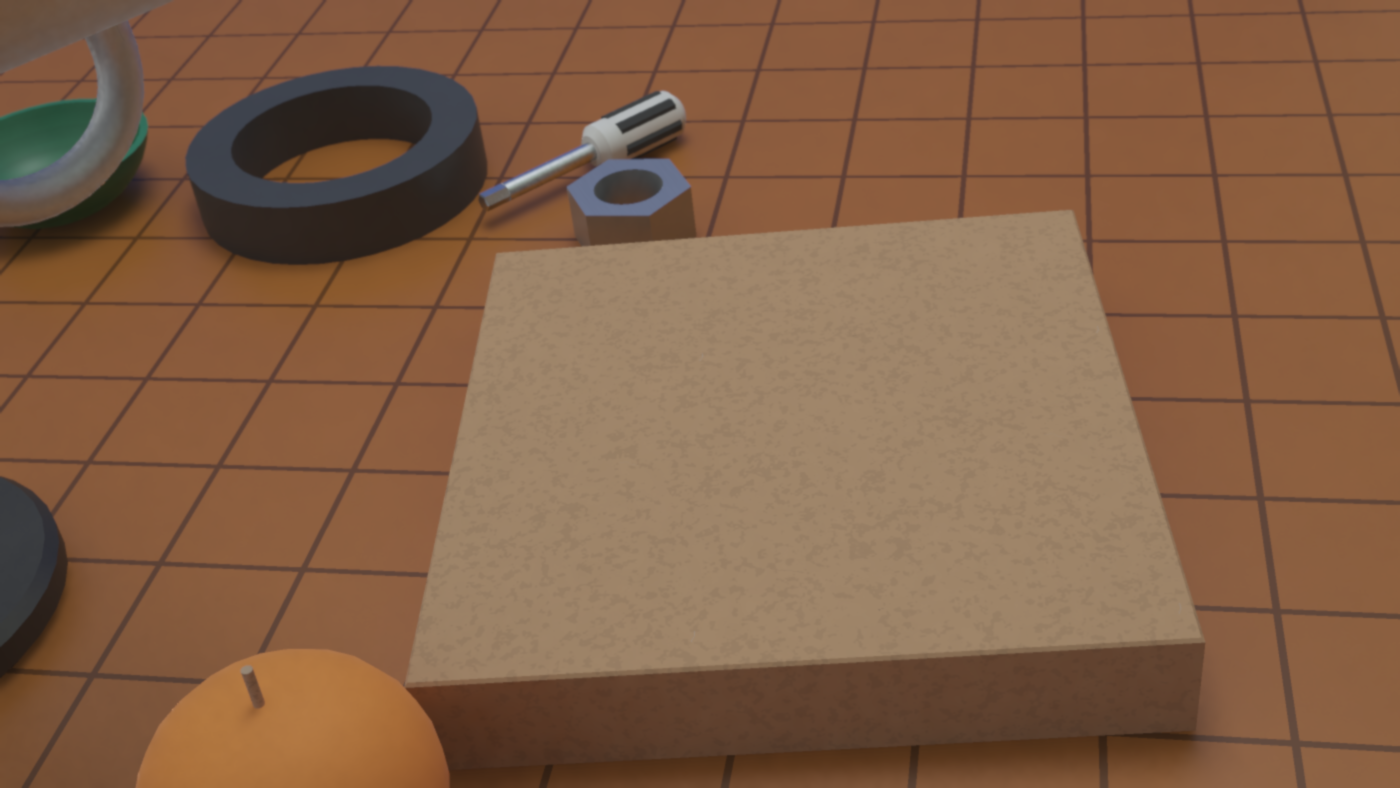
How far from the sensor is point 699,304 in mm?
512

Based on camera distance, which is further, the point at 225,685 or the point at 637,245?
the point at 637,245

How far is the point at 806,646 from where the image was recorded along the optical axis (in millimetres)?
394

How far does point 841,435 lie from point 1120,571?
8.6 centimetres

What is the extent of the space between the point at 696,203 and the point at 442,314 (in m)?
0.105

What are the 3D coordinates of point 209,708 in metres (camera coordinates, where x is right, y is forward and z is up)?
(-0.102, 0.355, -0.066)

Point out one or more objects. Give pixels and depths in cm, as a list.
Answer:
- nut [631, 203]: 61.2 cm

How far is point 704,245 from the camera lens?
538 millimetres

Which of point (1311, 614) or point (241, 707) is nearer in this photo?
point (241, 707)

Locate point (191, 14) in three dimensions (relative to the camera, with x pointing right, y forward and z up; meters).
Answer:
(-0.241, 0.808, 0.180)

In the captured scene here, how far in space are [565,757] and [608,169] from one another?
256 millimetres

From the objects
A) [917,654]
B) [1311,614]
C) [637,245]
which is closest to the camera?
[917,654]

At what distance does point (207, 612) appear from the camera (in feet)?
1.540

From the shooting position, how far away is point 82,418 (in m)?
0.550

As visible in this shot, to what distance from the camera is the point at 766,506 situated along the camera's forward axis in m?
0.435

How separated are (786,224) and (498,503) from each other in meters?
0.198

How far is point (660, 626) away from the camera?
40.4cm

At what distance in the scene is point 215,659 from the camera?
1.490 ft
